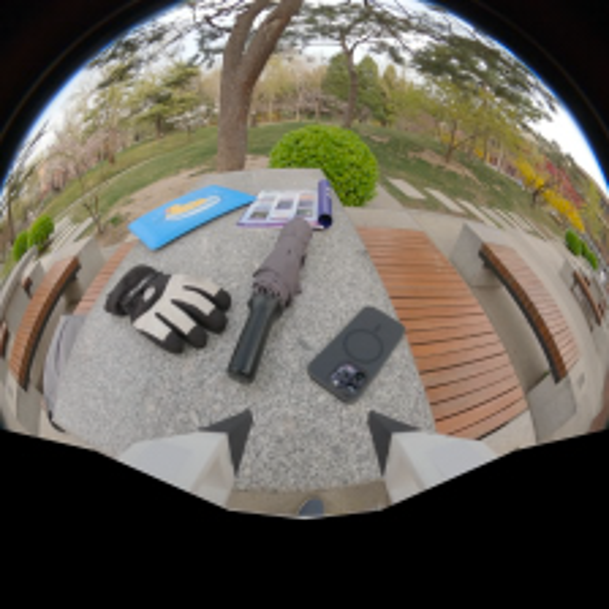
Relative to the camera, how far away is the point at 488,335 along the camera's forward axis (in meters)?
0.723

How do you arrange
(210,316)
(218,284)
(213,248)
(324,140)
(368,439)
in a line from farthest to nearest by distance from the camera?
(324,140) → (213,248) → (218,284) → (210,316) → (368,439)

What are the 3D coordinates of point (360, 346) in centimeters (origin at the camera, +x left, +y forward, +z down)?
(-7.2, 29.9, 5.2)

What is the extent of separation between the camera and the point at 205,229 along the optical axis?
0.532 meters

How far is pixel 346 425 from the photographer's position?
23.1 cm

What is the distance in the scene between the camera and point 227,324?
1.073ft

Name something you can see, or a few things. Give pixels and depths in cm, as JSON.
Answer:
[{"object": "black-and-white gloves", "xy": [169, 305], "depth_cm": 30.3}, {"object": "slatted wooden bench", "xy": [441, 333], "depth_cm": 73.5}, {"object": "folded dark grey umbrella", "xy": [270, 294], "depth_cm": 31.4}, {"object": "grey stone tabletop", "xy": [164, 395], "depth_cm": 24.2}]

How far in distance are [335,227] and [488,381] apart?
0.702 m

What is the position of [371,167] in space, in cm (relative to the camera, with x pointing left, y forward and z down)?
(-55.8, 169.4, -116.9)

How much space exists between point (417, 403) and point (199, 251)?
48.1 cm

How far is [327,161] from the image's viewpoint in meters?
1.589

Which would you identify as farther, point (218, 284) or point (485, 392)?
point (485, 392)

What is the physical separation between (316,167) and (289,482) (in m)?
1.910

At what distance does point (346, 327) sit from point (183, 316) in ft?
0.737

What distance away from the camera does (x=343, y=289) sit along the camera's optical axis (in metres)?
0.387

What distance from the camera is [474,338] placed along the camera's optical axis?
716 millimetres

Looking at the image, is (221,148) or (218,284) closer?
(218,284)

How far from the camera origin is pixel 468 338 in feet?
2.347
